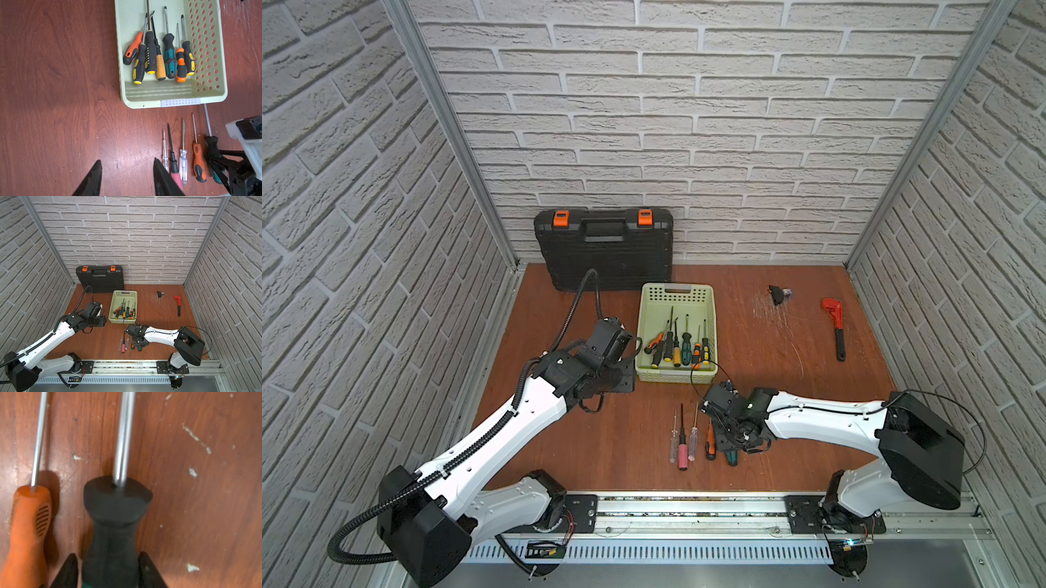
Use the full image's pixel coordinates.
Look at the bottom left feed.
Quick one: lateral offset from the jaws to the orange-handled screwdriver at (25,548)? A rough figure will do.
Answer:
4 cm to the left.
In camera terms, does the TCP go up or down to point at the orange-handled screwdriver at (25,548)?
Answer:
Up.
